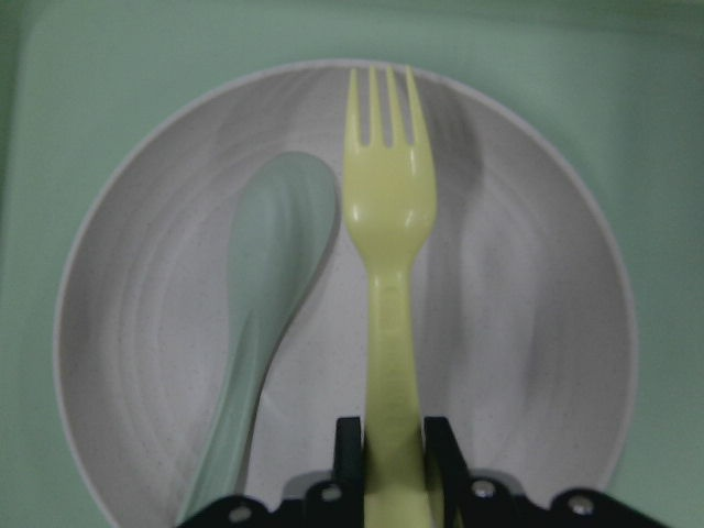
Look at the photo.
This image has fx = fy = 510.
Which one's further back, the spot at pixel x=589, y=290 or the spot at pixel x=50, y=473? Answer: The spot at pixel x=50, y=473
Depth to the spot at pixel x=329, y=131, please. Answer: 188 millimeters
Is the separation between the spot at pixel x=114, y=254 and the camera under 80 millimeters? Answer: No
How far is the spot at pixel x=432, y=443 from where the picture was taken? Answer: 139 millimeters
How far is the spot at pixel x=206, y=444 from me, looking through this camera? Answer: 195 millimeters
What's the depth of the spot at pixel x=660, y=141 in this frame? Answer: 192 millimeters
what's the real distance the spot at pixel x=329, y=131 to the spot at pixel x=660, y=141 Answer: 125 millimeters
